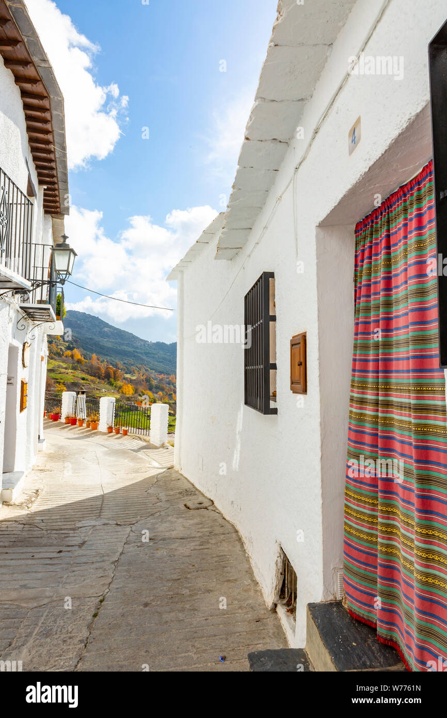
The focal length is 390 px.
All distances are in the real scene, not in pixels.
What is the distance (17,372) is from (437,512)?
283 inches

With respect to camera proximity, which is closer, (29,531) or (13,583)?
(13,583)

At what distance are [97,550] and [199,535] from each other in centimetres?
126

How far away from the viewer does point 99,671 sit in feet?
8.18

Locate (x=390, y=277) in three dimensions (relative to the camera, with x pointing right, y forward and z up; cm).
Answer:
(82, 190, 40)

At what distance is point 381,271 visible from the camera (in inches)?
75.7

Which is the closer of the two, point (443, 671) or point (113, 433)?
point (443, 671)

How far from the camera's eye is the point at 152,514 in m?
5.96

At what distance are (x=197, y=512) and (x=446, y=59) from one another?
597cm

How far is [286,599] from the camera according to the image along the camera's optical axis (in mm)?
3123

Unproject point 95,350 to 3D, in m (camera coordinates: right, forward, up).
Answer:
(-20.00, 60.16, 1.25)

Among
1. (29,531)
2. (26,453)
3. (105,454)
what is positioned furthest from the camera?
(105,454)

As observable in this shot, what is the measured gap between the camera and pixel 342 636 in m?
1.88

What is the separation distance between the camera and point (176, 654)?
2.68m

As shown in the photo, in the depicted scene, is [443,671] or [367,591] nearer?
[443,671]

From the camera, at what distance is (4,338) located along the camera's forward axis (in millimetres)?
5746

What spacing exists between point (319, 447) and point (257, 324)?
1.71 m

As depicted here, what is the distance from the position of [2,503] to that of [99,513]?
5.03 feet

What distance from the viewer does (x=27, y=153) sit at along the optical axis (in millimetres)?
6762

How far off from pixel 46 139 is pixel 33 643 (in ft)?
24.8

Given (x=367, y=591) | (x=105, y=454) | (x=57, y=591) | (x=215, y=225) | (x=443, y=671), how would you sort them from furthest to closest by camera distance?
1. (x=105, y=454)
2. (x=215, y=225)
3. (x=57, y=591)
4. (x=367, y=591)
5. (x=443, y=671)

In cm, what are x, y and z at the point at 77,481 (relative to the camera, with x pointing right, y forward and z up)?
(-307, 809, -256)

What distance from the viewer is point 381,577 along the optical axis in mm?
1805
